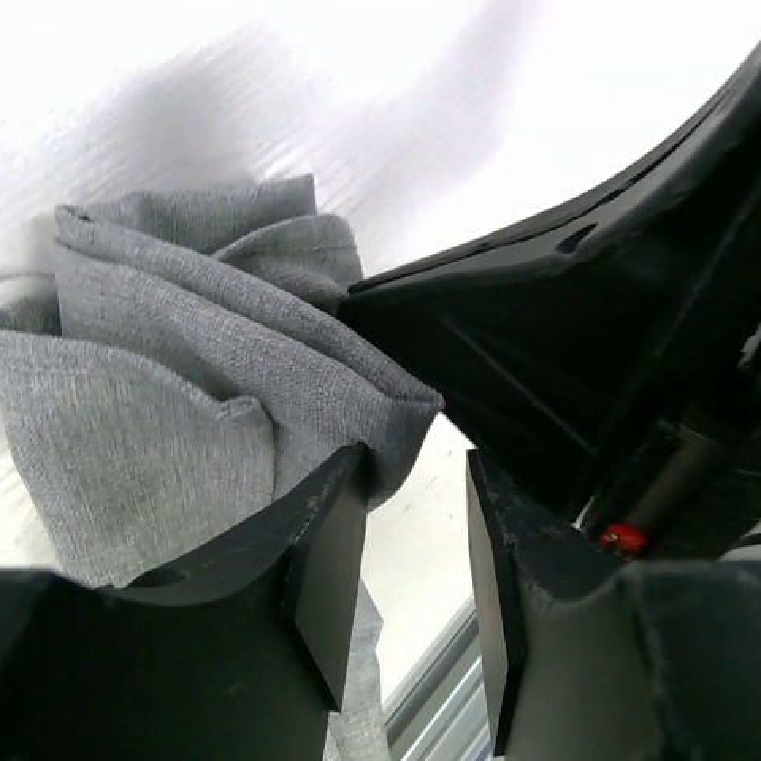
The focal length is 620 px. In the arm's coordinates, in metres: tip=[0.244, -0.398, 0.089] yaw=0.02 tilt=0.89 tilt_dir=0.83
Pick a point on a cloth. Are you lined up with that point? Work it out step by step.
Cloth: pixel (187, 376)
Going straight down, the gripper lands at: (416, 456)
Gap right in the image: about -0.038 m
Gap up in the image: about 0.019 m
Image right, in the arm's axes = (cos(yaw), sin(yaw)) = (cos(0.02), sin(0.02)) = (1.000, 0.020)
Image up, in the arm's axes = (-sin(yaw), cos(yaw)) = (-0.020, 1.000)
Move = gap right * image right + gap up * image up = -0.038 * (1.000, 0.020) + 0.019 * (-0.020, 1.000) = (-0.038, 0.018) m
Target = tip + move = (0.244, -0.398) + (-0.038, 0.018) = (0.206, -0.380) m
Length of the move = sqrt((-0.038)^2 + 0.018^2) = 0.042 m
Lined up (within 0.02 m)? 0.042 >= 0.02, so no
